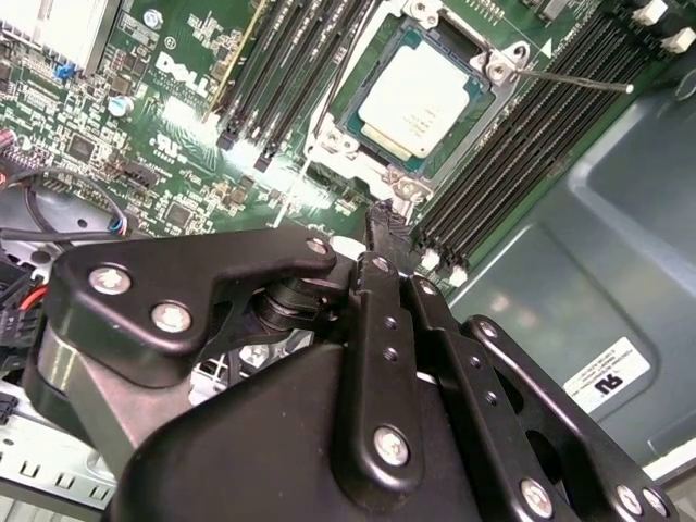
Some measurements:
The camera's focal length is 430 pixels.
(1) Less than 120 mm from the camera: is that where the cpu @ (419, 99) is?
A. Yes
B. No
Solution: B
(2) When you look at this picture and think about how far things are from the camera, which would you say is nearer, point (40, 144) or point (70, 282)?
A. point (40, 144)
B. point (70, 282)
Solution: B
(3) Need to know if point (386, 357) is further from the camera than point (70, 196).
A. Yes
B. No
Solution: B
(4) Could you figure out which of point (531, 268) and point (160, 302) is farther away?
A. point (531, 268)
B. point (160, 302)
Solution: A
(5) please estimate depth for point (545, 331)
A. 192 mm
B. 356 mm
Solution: A
